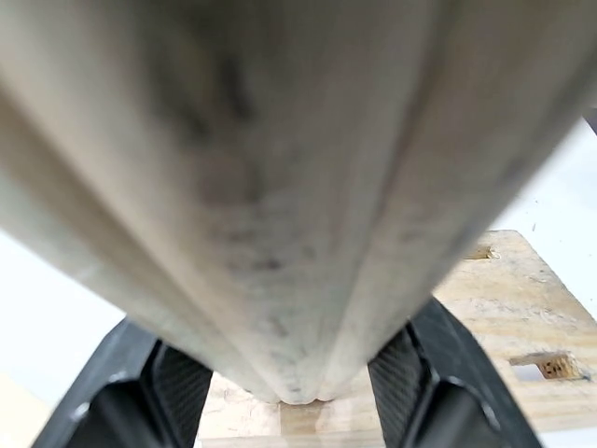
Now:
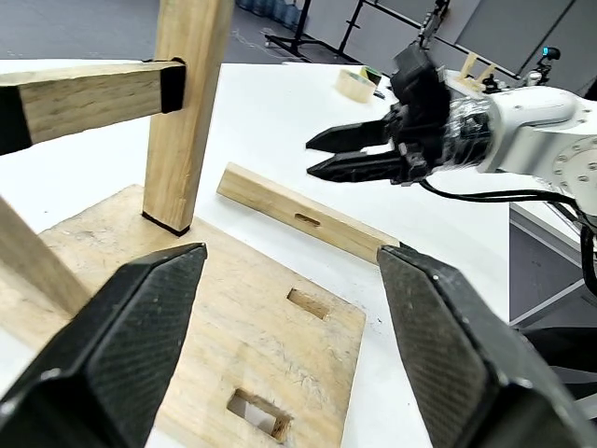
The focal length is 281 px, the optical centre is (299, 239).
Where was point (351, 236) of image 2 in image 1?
hidden
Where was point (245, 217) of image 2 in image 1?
hidden
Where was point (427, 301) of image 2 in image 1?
on the gripper
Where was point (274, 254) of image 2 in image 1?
hidden
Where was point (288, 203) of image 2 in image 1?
hidden
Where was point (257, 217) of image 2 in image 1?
hidden
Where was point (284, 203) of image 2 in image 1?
hidden
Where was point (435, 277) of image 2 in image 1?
on the gripper
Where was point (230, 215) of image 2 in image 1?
hidden
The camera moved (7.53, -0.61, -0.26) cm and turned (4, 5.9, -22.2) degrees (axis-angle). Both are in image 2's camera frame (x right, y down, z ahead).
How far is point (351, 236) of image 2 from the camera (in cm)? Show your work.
Match in image 1: hidden, so can't triangulate
Depth by eye ≈ 32.3 cm
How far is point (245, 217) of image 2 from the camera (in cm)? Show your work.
Match in image 1: hidden, so can't triangulate
Depth by eye ≈ 31.3 cm
